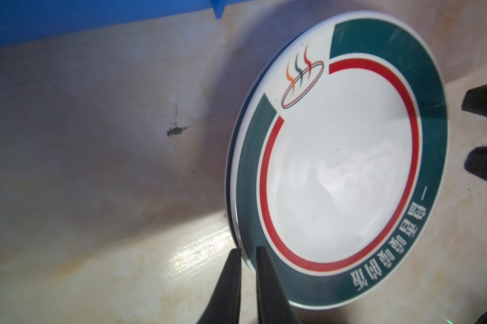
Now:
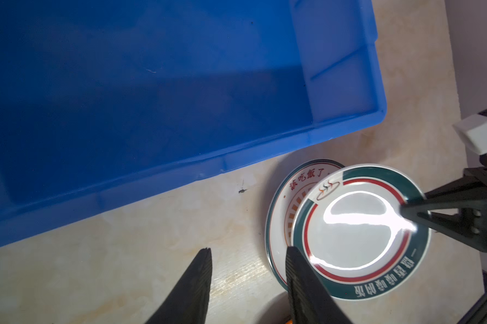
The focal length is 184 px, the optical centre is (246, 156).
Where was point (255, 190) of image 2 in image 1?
[206, 129]
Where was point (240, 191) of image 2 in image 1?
[171, 131]
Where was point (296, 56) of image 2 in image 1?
out of view
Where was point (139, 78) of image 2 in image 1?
out of view
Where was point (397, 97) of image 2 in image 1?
out of view
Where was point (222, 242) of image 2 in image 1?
[142, 241]
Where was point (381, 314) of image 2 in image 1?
[420, 301]
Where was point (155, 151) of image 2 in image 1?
out of view
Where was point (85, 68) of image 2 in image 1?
out of view
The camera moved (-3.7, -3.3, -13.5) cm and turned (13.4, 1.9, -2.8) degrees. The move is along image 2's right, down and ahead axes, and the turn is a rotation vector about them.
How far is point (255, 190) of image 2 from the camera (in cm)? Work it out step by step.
Same point in image 1: (206, 129)
Lens distortion: small
Corrected for the turn = (206, 129) rotated by (-13.4, -1.9, 2.8) degrees = (200, 170)
Shift in x = 200 - 255 = -55 px
Pixels from centre = 200 - 246 = -46 px
Depth = (focal length · move right - pixels from centre · move ahead) / shift = (184 · (-3.7) - (-46) · (-13.5)) / (-55) = (-680.8 - 621) / (-55) = -1301.8 / (-55) = 23.7 cm
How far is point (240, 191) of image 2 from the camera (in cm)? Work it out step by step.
Same point in image 1: (171, 131)
Lens distortion: small
Corrected for the turn = (171, 131) rotated by (-13.4, -1.9, 2.8) degrees = (165, 170)
Shift in x = 165 - 240 = -75 px
Pixels from centre = 165 - 246 = -81 px
Depth = (focal length · move right - pixels from centre · move ahead) / shift = (184 · (-3.7) - (-81) · (-13.5)) / (-75) = (-680.8 - 1093.5) / (-75) = -1774.3 / (-75) = 23.7 cm
